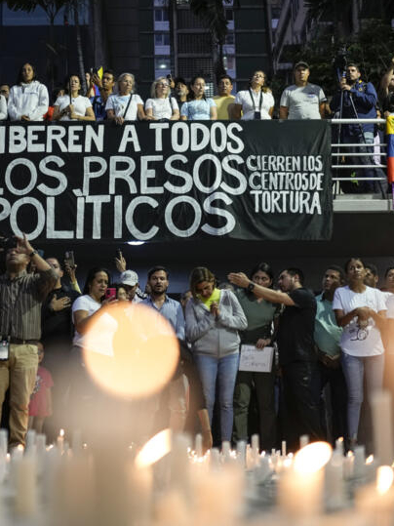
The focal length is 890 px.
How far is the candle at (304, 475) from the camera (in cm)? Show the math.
Edge pixels: (310, 442), (298, 519)
Physical size ≈ 12.2 cm
Apparent size = √((310 − 298)² + (519 − 442)²) = 78 px
Distance from the camera = focal length × physical size ÷ apparent size = 890 × 12.2 ÷ 78 = 139.2 cm
